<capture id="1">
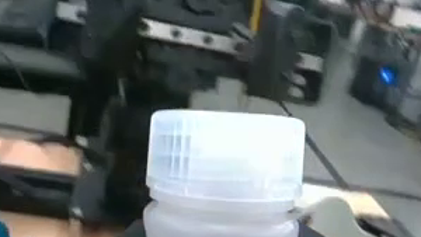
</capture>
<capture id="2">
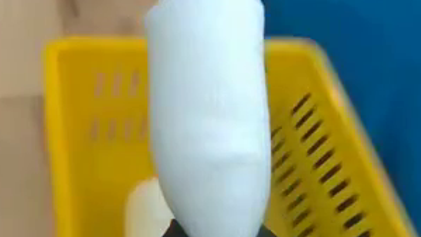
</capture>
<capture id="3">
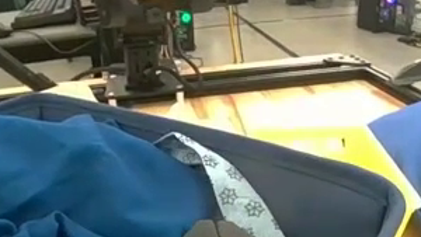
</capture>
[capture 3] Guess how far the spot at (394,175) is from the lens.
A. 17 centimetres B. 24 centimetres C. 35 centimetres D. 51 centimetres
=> C
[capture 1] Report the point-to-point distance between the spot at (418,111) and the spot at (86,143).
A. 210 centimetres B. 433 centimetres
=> B
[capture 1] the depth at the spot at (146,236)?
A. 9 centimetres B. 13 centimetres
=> A
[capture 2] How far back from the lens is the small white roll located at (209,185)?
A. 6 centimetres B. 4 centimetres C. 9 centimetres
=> C
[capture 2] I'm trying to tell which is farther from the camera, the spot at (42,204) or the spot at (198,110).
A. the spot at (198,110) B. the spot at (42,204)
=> B
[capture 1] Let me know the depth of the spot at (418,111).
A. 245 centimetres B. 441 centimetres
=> B
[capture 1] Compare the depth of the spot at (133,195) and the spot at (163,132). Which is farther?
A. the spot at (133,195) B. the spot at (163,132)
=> A
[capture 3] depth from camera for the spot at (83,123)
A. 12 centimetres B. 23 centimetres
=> B
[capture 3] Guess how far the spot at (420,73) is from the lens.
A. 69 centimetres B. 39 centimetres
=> A
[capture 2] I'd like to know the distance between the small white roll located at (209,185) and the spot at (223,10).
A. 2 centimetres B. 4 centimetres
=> B
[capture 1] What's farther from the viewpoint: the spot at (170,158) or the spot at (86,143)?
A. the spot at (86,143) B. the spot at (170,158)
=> A
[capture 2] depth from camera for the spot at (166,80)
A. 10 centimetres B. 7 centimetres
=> A
